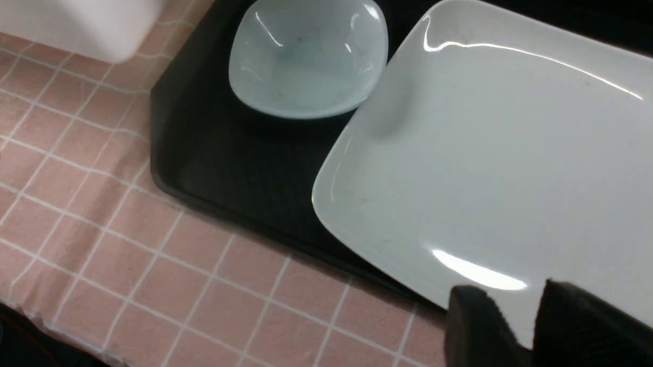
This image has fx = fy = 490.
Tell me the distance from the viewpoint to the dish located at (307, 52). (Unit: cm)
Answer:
42.7
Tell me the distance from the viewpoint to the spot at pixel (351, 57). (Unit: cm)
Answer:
41.8
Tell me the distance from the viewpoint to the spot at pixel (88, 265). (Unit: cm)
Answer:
37.2
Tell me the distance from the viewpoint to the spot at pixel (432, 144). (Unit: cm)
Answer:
37.3
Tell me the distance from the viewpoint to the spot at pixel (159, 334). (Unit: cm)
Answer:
34.5
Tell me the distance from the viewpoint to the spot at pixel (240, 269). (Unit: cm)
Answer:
35.8
